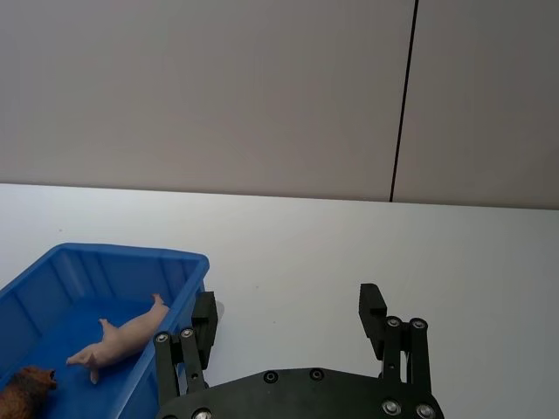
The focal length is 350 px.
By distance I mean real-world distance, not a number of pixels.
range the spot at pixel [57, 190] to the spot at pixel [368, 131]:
57.0 centimeters
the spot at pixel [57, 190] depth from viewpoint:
64.1 centimeters
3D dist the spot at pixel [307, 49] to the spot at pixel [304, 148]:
14.3 centimeters
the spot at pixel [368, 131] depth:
50.4 centimeters
